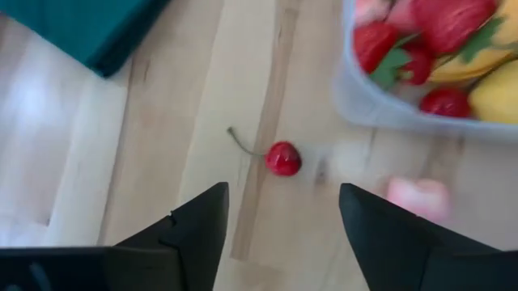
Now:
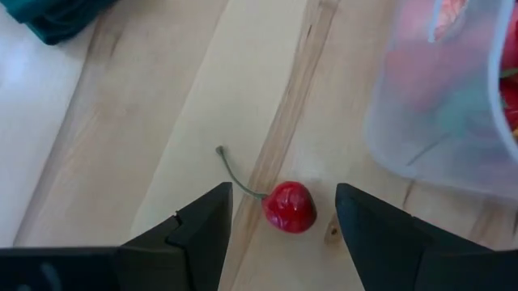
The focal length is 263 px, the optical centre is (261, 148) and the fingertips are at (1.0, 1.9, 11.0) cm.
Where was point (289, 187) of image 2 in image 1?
[280, 145]
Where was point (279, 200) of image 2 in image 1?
[274, 156]
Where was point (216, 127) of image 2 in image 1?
[224, 114]
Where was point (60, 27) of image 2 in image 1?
[110, 67]
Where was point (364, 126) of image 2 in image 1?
[332, 94]
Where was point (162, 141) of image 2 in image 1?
[189, 131]
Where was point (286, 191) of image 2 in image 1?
[278, 148]
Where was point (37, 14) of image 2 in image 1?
[97, 60]
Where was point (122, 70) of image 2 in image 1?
[154, 87]
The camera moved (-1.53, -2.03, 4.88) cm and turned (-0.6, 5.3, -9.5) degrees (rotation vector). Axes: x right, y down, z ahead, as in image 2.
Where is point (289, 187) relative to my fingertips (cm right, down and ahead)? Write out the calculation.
Same point in image 1: (280, 145)
Lens distortion: small
With the camera's turn undone = (280, 145) rotated by (0.6, -5.3, 9.5) degrees = (256, 143)
Parallax in y = 143 - 187 = -44 px
Pixels from centre = 143 - 148 = -5 px
Depth = (focal length * move down - pixels from centre * move ahead) / parallax = (263 * (-2.03) - (-5) * 4.88) / (-44) = (-533.89 - (-24.4)) / (-44) = -509.49 / (-44) = 11.6 cm
Right of the camera = (x - centre x) * depth / focal length = (289 - 261) * 11.6 / 263 = 1.2 cm
Down from the camera = (y - centre y) * depth / focal length = (187 - 148) * 11.6 / 263 = 1.7 cm
Offset = (right, down, depth) - fingertips = (1.2, 1.7, 11.6) - (1.0, 1.9, 11.0) = (0.2, -0.2, 0.6) cm
Would closing now pinch that exact spot? maybe
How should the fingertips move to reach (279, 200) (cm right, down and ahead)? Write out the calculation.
Same point in image 1: (274, 156)
Lens distortion: small
With the camera's turn undone = (274, 156) rotated by (0.6, -5.3, 9.5) degrees = (248, 153)
Parallax in y = 153 - 200 = -47 px
Pixels from centre = 153 - 148 = 5 px
Depth = (focal length * move down - pixels from centre * move ahead) / parallax = (263 * (-2.03) - 5 * 4.88) / (-47) = (-533.89 - 24.4) / (-47) = -558.29 / (-47) = 11.9 cm
Right of the camera = (x - centre x) * depth / focal length = (279 - 261) * 11.9 / 263 = 0.8 cm
Down from the camera = (y - centre y) * depth / focal length = (200 - 148) * 11.9 / 263 = 2.4 cm
Offset = (right, down, depth) - fingertips = (0.8, 2.4, 11.9) - (1.0, 1.9, 11.0) = (-0.2, 0.5, 0.9) cm
Would closing now pinch that exact spot? maybe
